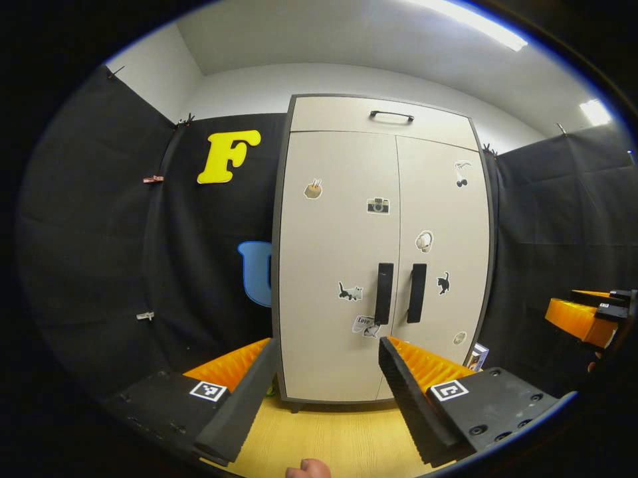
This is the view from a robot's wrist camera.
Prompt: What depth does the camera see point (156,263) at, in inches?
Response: 30.5 inches

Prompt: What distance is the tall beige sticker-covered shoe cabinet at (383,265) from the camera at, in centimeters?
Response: 42.3 centimeters

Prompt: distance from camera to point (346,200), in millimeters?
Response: 443 millimeters

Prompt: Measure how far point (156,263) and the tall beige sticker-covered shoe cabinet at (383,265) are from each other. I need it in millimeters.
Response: 961 millimeters

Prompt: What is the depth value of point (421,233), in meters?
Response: 0.429 meters

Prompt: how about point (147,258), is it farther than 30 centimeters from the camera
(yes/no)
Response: yes

